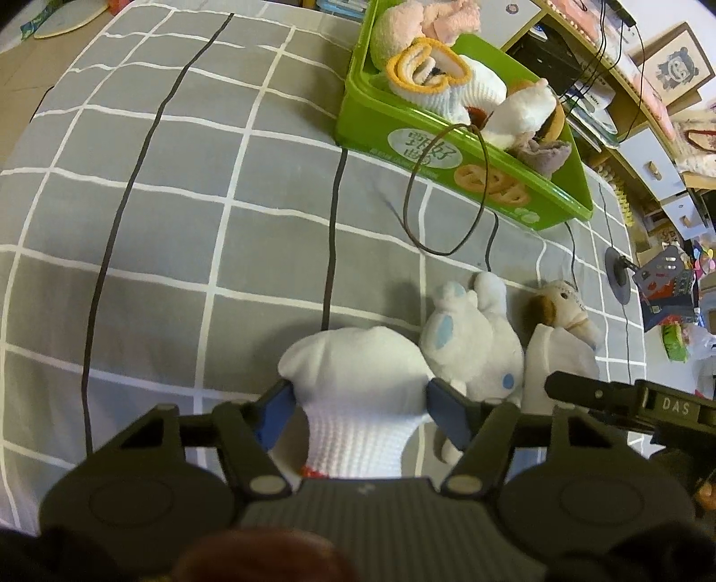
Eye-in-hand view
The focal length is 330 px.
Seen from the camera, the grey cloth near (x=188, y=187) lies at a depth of 0.179 meters.
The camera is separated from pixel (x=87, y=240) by 0.144 meters.
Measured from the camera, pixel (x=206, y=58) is 0.199 meters away.
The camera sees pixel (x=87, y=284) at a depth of 0.141 meters.
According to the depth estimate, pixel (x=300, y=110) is 0.224 meters from the camera.
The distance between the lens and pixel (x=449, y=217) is 0.258 meters.
